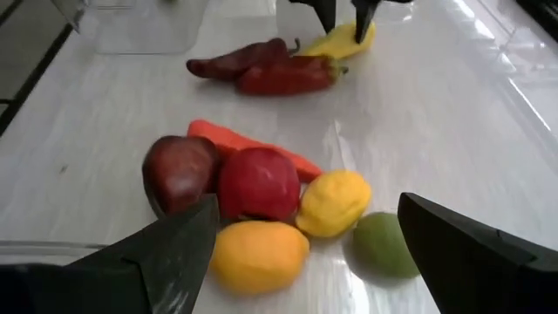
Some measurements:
Q1. If this photo were cropped to just its left half, would most of the green lime survive the crop?
A1. no

Q2. If the gripper swept sideways toward the green lime, which of its sides, right or left, would the gripper reach first, as seen from the camera?
A2. left

